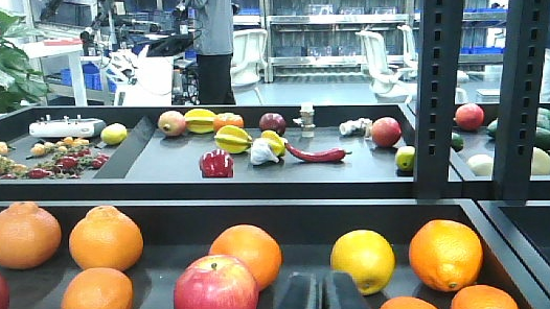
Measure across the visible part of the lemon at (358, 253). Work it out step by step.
Real size ~ 8.4 cm
Edges: (339, 237), (390, 280)
Size in the image = sqrt((390 - 339)**2 + (280 - 237)**2) = 67 px
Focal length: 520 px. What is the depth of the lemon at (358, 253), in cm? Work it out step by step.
Depth = focal length * real size / size in the image = 520 * 8.4 / 67 = 65.2 cm
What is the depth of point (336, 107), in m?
1.528
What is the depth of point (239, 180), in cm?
91.9
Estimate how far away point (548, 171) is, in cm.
108.9
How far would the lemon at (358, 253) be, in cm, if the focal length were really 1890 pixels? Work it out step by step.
Depth = focal length * real size / size in the image = 1890 * 8.4 / 67 = 237.0 cm
